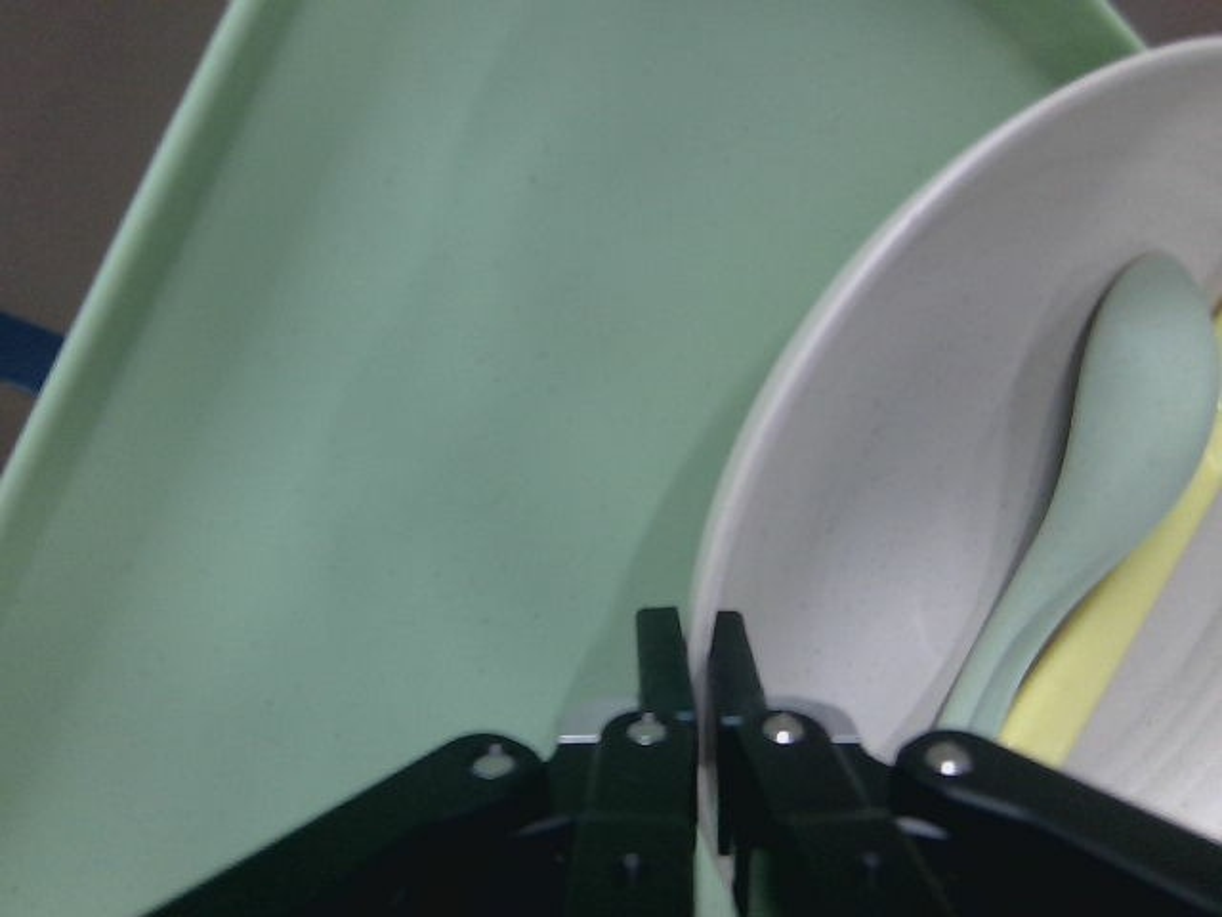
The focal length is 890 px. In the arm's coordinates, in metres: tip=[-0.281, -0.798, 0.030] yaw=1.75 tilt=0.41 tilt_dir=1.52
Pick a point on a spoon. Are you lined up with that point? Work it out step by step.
Spoon: pixel (1119, 478)
Spot straight below the gripper: (644, 619)
Gap right in the image ≈ 0.087 m
Gap up in the image ≈ 0.026 m
Image right, in the arm's axes = (cos(yaw), sin(yaw)) = (cos(1.75), sin(1.75)) = (-0.178, 0.984)
Image up, in the arm's axes = (-sin(yaw), cos(yaw)) = (-0.984, -0.178)
Move = gap right × image right + gap up × image up = 0.087 × (-0.178, 0.984) + 0.026 × (-0.984, -0.178) = (-0.041, 0.081) m
Target = tip + move = (-0.281, -0.798) + (-0.041, 0.081) = (-0.322, -0.717) m
Length of the move = √((-0.041)² + 0.081²) = 0.091 m
Lined up (within 0.02 m)? 0.091 ≥ 0.02, so no
